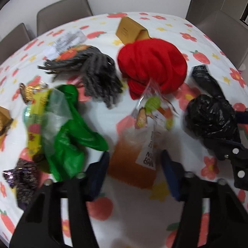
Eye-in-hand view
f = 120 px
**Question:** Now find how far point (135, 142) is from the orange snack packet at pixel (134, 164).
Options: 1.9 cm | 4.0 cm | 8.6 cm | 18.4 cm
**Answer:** 1.9 cm

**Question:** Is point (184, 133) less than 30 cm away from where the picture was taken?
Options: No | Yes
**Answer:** Yes

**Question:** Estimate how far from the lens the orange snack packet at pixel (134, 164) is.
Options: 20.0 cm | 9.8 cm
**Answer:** 9.8 cm

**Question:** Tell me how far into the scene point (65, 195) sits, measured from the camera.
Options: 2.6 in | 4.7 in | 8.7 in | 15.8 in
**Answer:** 2.6 in

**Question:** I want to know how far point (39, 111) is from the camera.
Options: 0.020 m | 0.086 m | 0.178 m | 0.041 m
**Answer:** 0.086 m

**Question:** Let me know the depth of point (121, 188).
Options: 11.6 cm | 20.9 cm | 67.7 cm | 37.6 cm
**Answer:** 11.6 cm

